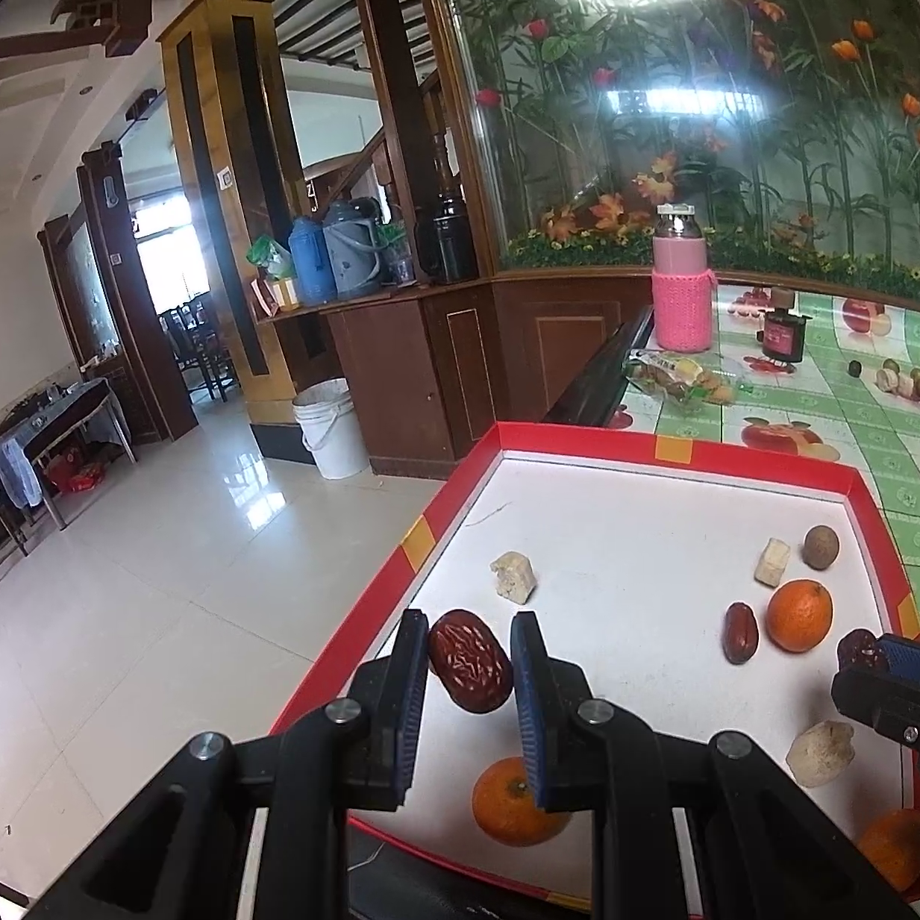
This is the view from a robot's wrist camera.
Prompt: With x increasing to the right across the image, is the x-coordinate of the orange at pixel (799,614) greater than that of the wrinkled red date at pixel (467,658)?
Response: yes

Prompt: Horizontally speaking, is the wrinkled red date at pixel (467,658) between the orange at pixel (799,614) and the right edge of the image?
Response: no

